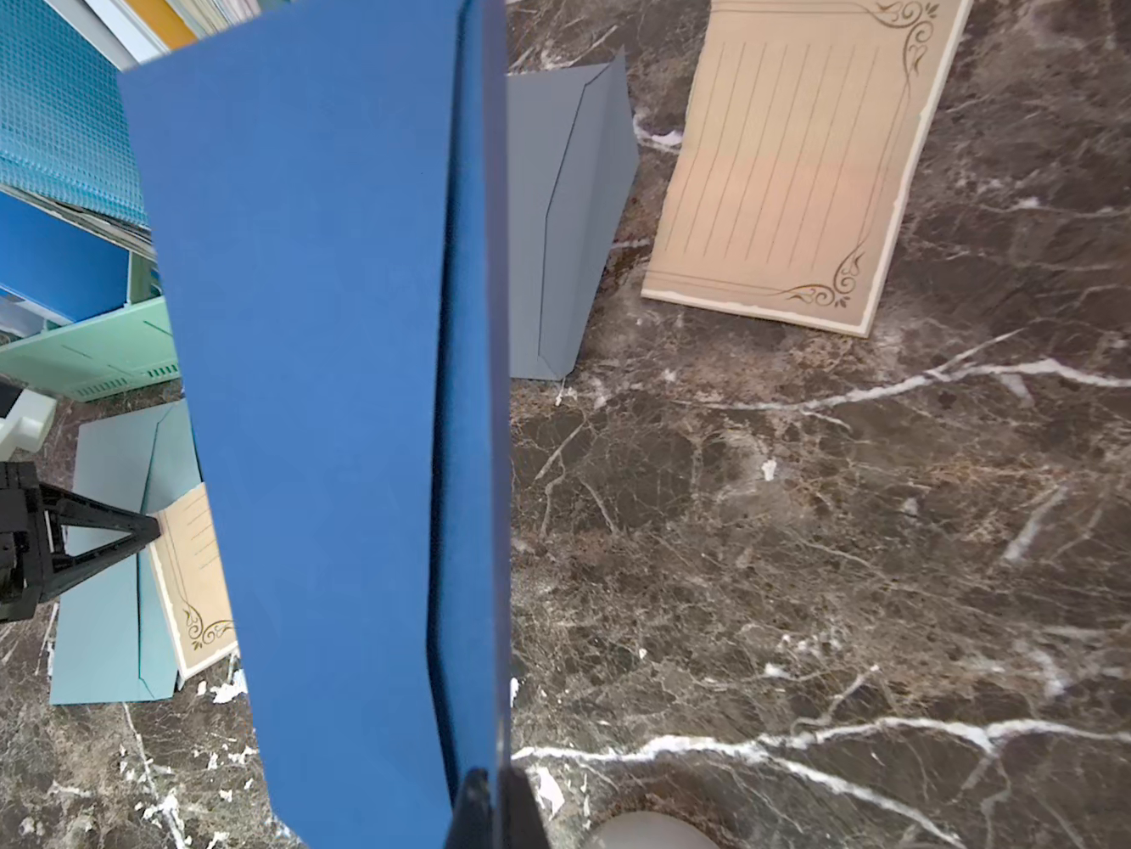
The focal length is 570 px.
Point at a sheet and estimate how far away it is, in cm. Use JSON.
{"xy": [822, 70], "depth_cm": 33.9}
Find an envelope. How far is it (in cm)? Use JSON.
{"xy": [336, 257], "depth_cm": 11.0}
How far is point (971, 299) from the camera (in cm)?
30.4
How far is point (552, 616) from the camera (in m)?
0.343
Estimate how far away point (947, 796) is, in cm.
26.8
